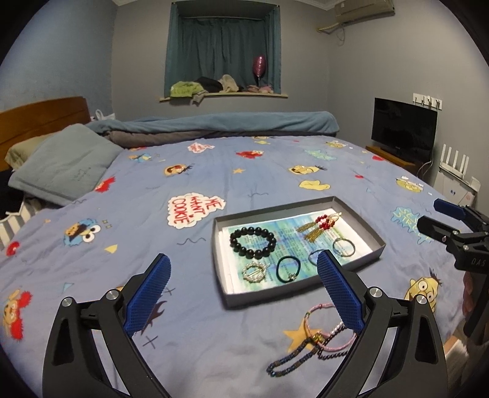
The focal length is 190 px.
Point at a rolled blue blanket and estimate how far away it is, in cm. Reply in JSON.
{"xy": [229, 121], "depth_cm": 116.2}
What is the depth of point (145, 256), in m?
0.32
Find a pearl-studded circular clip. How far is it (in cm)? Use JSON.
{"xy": [253, 271], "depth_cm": 29.6}
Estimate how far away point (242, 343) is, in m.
0.19
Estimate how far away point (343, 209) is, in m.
0.39
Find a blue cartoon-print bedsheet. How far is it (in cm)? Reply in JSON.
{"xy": [122, 214], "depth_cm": 42.2}
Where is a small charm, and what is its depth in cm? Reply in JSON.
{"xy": [288, 268], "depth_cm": 29.6}
